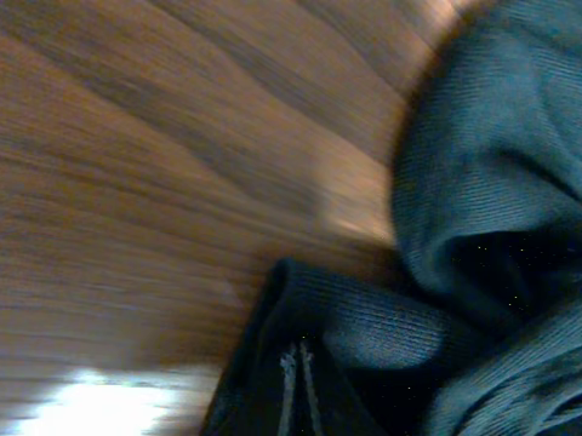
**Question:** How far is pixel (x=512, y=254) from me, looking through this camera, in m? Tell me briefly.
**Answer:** Roughly 0.111 meters from the viewpoint.

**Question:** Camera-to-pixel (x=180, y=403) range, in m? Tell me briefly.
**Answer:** Around 0.090 meters.

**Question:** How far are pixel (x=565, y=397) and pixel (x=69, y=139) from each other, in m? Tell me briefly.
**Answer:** Somewhere around 0.137 meters.

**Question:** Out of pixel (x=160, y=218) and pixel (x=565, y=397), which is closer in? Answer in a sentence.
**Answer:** That's pixel (x=160, y=218).

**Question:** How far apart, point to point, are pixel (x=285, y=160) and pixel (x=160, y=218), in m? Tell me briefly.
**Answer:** Best guess: 0.027 meters.

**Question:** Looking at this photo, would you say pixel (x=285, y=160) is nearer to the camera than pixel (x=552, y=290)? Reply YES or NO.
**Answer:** YES

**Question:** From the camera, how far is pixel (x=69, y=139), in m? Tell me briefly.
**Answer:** 0.064 meters.

